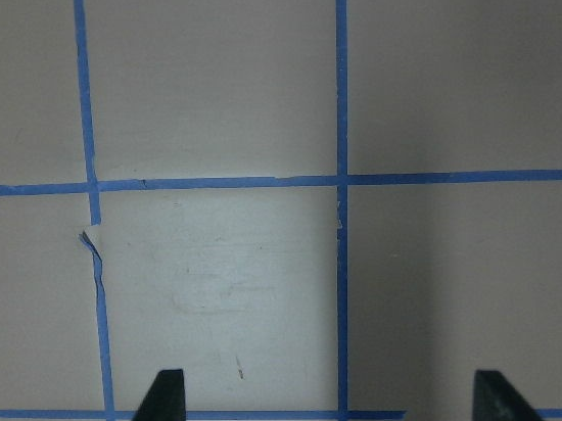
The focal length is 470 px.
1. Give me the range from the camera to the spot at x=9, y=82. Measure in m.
0.454 m
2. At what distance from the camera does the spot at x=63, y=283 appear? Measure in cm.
47.8 cm
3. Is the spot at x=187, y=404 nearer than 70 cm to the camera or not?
yes
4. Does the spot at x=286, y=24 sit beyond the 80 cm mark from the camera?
no
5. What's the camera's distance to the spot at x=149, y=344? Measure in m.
0.482 m
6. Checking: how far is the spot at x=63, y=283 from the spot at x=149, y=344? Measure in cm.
10.6 cm
